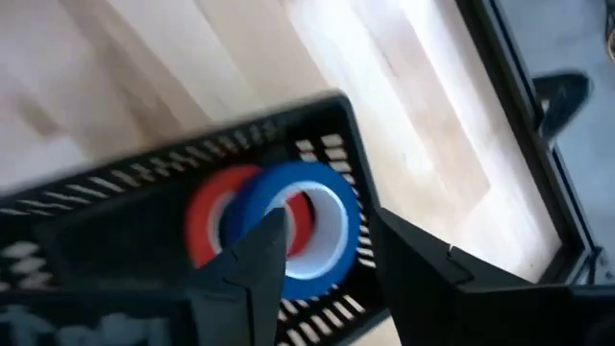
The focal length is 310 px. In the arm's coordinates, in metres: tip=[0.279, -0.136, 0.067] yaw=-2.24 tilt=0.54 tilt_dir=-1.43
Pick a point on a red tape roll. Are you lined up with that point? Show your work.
Red tape roll: at (214, 193)
Where the gripper would land: (296, 214)
Error right in the picture: about -0.035 m
Error up in the picture: about 0.008 m
Picture right, in the arm's axes = (cos(yaw), sin(yaw)) = (cos(-2.24), sin(-2.24)) = (-0.620, -0.784)
Picture up, in the arm's axes = (-sin(yaw), cos(yaw)) = (0.784, -0.620)
Move = error right * picture right + error up * picture up = -0.035 * (-0.620, -0.784) + 0.008 * (0.784, -0.620) = (0.028, 0.022) m
New position = tip + move = (0.279, -0.136) + (0.028, 0.022) = (0.307, -0.114) m
Length of the move = sqrt(0.028^2 + 0.022^2) = 0.036 m
Lined up (within 0.02 m)? 0.036 >= 0.02, so no
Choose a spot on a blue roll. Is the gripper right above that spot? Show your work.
Blue roll: at (319, 267)
Where the gripper would land: (296, 214)
Error right in the picture: about 0.009 m
Error up in the picture: about -0.025 m
Picture right, in the arm's axes = (cos(yaw), sin(yaw)) = (cos(-2.24), sin(-2.24)) = (-0.620, -0.784)
Picture up, in the arm's axes = (-sin(yaw), cos(yaw)) = (0.784, -0.620)
Move = error right * picture right + error up * picture up = 0.009 * (-0.620, -0.784) + (-0.025) * (0.784, -0.620) = (-0.025, 0.008) m
New position = tip + move = (0.279, -0.136) + (-0.025, 0.008) = (0.254, -0.128) m
Length of the move = sqrt((-0.025)^2 + 0.008^2) = 0.026 m
Lined up (within 0.02 m)? 0.026 >= 0.02, so no
